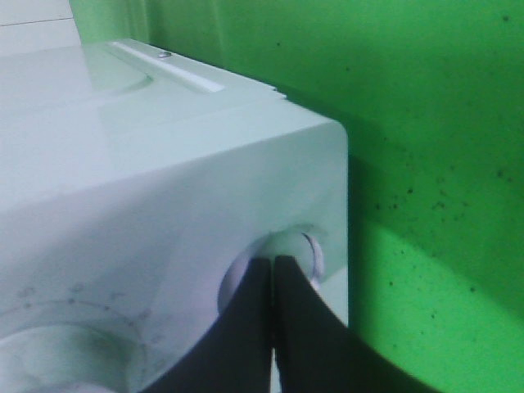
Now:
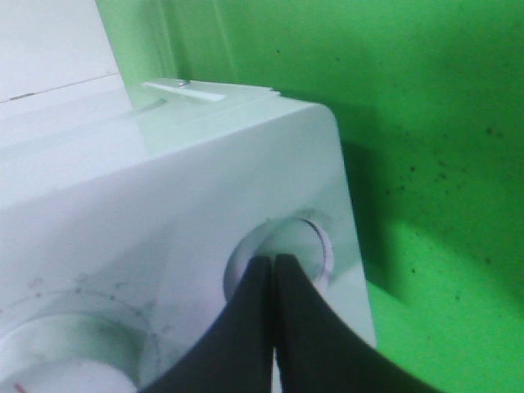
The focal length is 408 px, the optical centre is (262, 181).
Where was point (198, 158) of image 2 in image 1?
[207, 170]
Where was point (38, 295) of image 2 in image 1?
[27, 306]
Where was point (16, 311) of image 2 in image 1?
[3, 322]
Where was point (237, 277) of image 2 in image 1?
[233, 287]
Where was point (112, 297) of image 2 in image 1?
[106, 308]
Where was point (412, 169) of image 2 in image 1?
[409, 191]
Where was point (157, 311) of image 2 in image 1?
[150, 320]
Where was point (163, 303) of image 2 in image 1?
[156, 312]
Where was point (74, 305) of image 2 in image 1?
[66, 315]
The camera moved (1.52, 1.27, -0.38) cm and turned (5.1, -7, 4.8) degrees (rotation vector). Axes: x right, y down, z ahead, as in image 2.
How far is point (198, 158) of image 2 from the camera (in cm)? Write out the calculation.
In image 1: (207, 170)
Lens distortion: small
With the camera's turn undone = (207, 170) rotated by (-5.1, 7, -4.8) degrees = (258, 209)
Parallax in x = 258 - 198 = 60 px
Pixels from centre = 258 - 262 = -4 px
Depth = (focal length × move right - pixels from centre × move ahead) / parallax = (408 × 1.52 - (-4) × (-0.38)) / 60 = (620.16 - 1.52) / 60 = 618.64 / 60 = 10.3 cm
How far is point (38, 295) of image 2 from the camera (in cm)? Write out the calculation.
In image 1: (27, 306)
Lens distortion: small
With the camera's turn undone = (27, 306) rotated by (-5.1, 7, -4.8) degrees = (95, 355)
Parallax in y = 355 - 295 = 60 px
Pixels from centre = 355 - 181 = 174 px
Depth = (focal length × move down - pixels from centre × move ahead) / parallax = (408 × 1.27 - 174 × (-0.38)) / 60 = (518.16 - (-66.12)) / 60 = 584.28 / 60 = 9.7 cm
